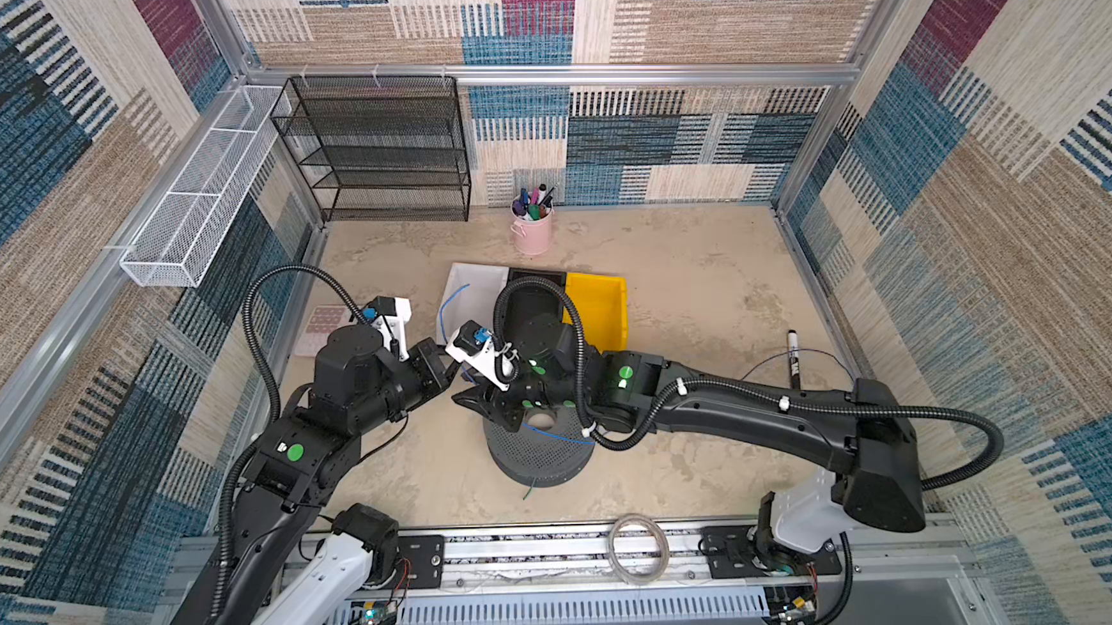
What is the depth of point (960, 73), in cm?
75.5
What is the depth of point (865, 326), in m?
0.989
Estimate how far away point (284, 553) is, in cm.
44.9
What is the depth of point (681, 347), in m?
0.982
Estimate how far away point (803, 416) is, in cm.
44.8
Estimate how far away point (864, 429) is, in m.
0.483
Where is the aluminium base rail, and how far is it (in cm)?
(660, 576), 72.5 cm
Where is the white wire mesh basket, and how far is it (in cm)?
(176, 246), 71.2 cm
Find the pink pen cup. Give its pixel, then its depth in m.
(531, 238), 1.095 m
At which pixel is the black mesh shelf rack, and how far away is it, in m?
(372, 148), 1.128 m
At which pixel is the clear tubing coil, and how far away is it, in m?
(631, 578), 0.708 m
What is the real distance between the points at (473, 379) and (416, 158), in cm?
65.0
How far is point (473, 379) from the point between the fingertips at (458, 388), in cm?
2.3
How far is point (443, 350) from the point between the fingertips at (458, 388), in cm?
10.7
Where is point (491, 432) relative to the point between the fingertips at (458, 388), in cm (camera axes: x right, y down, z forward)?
3.5, 10.7, 12.5
